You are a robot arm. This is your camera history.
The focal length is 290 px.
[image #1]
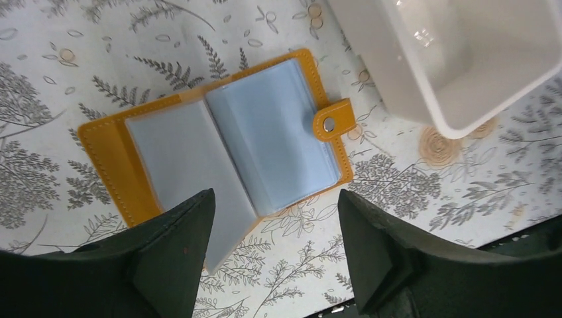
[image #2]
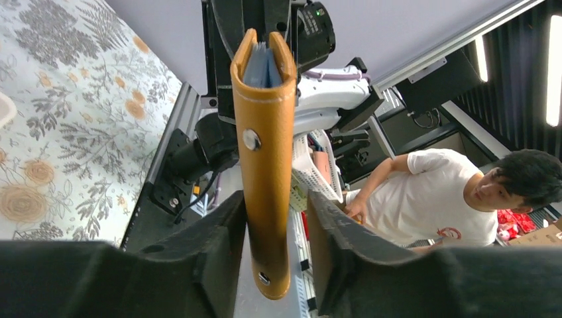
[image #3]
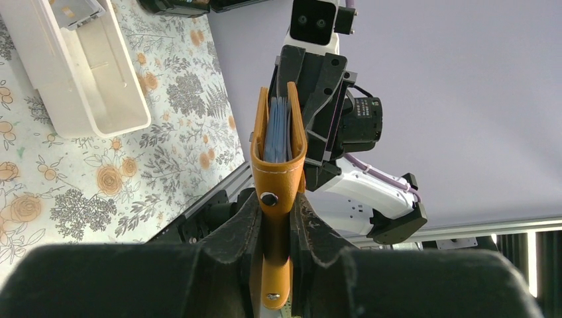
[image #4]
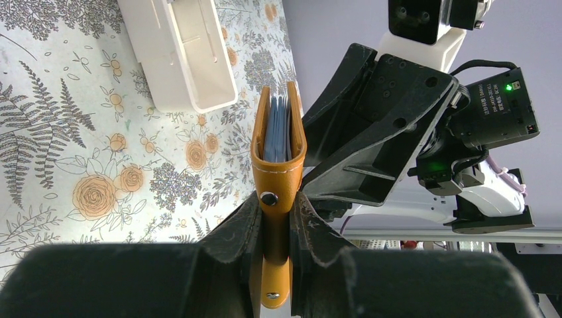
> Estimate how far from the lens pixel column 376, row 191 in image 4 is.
21.2 centimetres
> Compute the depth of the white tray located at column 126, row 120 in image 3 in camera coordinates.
38.2 centimetres
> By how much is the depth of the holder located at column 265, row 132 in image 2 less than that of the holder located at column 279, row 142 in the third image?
3.1 centimetres
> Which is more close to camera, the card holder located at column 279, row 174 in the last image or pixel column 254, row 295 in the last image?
Pixel column 254, row 295 in the last image
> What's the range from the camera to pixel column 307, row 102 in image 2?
41.2 centimetres
